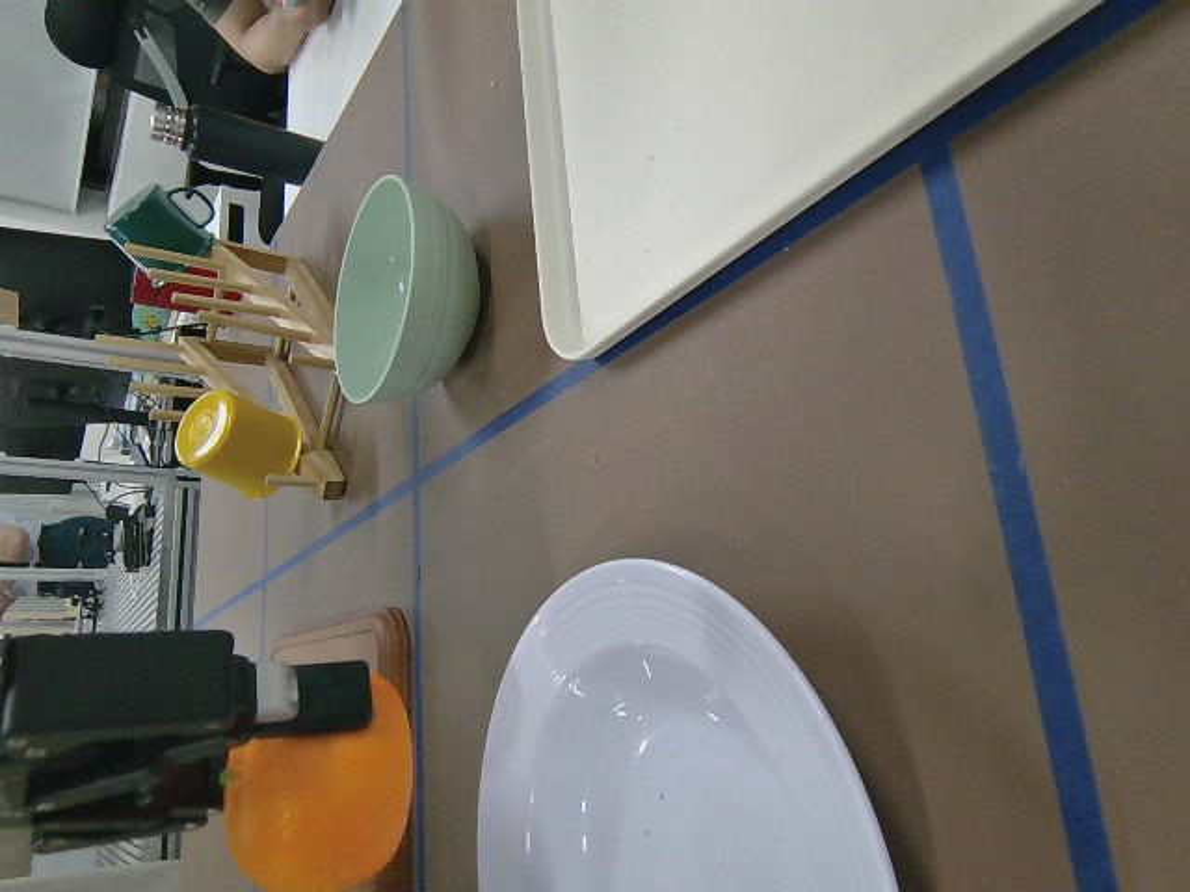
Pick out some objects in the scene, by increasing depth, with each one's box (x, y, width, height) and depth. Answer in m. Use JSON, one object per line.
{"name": "white plate", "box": [478, 559, 418, 333], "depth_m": 0.321}
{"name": "white tray", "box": [517, 0, 580, 359], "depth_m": 0.362}
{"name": "light green bowl", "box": [335, 175, 145, 228], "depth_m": 0.555}
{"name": "wooden cutting board", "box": [271, 608, 145, 284], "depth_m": 0.557}
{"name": "yellow mug", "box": [175, 390, 126, 108], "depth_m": 0.654}
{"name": "wooden mug rack", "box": [97, 242, 249, 258], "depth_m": 0.719}
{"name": "green mug", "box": [104, 184, 112, 89], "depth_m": 0.779}
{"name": "black water bottle", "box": [151, 104, 173, 80], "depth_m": 1.136}

